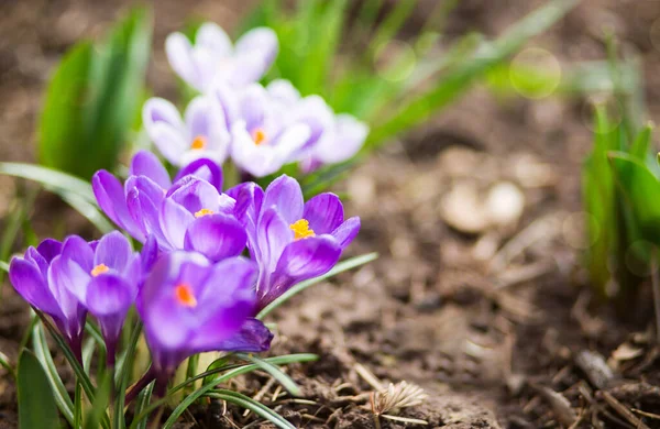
Question: Does the camera see the grass blade @ column 317, row 279 from a shorter distance than the green leaf @ column 96, row 99? (yes/no)
Answer: yes

Question: How much distance separates the camera from the pale lilac crocus flower @ column 221, row 56? (Unit: centimeters)
Answer: 53.2

Question: Check whether the purple crocus flower @ column 198, row 310 lies at a greater depth than point column 558, row 167. (yes/no)
Answer: no

Question: Which is the closer of the two, point column 525, row 91 or the purple petal @ column 301, row 264?
Answer: purple petal @ column 301, row 264

Question: Is point column 177, row 268 or point column 528, row 151 the nearer one?
Answer: point column 177, row 268

Question: What is the direct line distance between the purple crocus flower @ column 198, row 310 and the green leaf @ column 96, row 99? (Unit: centimeters)
Answer: 25.9

